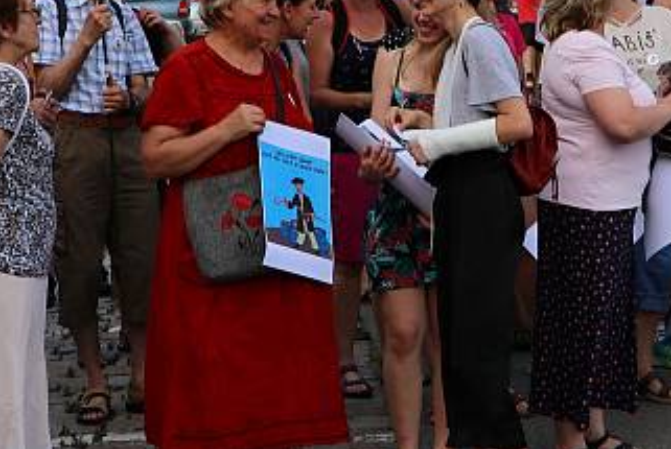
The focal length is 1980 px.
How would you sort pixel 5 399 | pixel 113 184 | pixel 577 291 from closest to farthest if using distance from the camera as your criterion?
pixel 5 399, pixel 577 291, pixel 113 184

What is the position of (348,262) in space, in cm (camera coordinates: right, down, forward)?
(5, 16, 859)

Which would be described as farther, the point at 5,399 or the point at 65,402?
the point at 65,402

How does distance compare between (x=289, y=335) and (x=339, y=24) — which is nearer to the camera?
(x=289, y=335)

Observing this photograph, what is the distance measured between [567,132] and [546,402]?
3.24ft

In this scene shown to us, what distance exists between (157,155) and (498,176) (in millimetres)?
1116

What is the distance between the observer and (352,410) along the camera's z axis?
28.3 ft

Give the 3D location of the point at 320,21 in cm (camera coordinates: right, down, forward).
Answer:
(-6, -88, 862)

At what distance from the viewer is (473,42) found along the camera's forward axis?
6401 mm

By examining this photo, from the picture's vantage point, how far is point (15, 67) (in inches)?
236

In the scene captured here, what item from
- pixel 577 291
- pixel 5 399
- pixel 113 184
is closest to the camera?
pixel 5 399

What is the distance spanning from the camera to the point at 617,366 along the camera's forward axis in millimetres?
7113

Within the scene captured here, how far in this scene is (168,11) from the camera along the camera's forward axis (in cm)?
3748

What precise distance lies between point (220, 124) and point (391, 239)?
37.0 inches

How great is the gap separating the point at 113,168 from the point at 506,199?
257cm

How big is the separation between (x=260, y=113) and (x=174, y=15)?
3201cm

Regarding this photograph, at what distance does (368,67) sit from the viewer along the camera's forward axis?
8.49 meters

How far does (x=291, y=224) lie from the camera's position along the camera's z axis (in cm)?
634

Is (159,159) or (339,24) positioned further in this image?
(339,24)

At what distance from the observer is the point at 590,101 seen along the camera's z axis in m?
6.81

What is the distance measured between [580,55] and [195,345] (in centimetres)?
170

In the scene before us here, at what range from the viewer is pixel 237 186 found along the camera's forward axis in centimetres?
631

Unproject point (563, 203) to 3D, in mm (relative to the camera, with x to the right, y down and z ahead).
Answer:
(807, -73, 7014)
